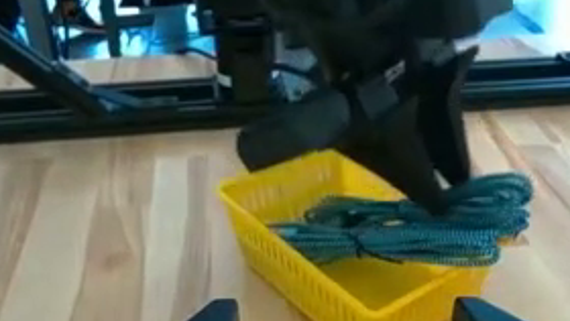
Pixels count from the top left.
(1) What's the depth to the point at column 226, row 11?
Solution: 0.558 m or so.
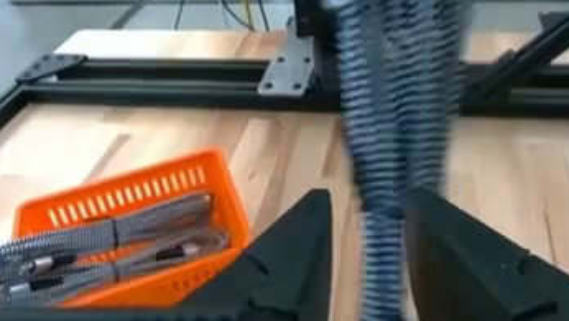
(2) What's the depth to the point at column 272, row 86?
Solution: 0.557 m or so.
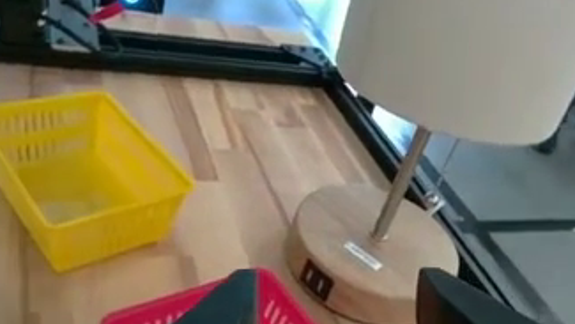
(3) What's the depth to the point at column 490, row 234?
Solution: 2.174 m or so.
